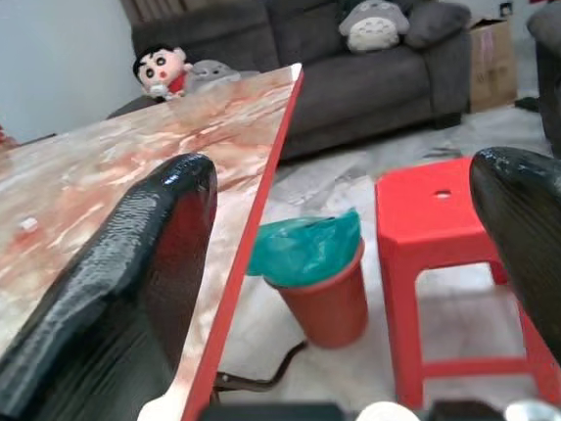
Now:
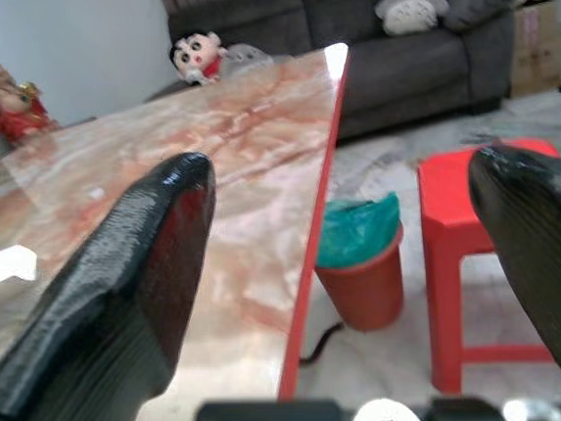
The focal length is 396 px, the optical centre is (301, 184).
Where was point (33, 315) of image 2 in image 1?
on the gripper
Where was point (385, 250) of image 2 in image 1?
[347, 266]
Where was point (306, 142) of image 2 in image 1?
[246, 168]
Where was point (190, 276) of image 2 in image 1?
on the gripper
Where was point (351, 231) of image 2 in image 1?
[312, 248]
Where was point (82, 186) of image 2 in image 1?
[16, 215]
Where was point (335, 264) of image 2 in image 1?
[296, 283]
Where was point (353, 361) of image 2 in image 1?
[318, 381]
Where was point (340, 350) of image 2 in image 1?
[304, 369]
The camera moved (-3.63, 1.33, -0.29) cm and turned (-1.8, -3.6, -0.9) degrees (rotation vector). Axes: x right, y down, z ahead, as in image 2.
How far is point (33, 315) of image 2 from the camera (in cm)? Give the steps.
Match in image 1: it moves with the camera, so can't triangulate
Depth ≈ 5.6 cm
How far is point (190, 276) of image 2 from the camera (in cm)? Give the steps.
Match in image 1: it moves with the camera, so can't triangulate
Depth ≈ 8.1 cm
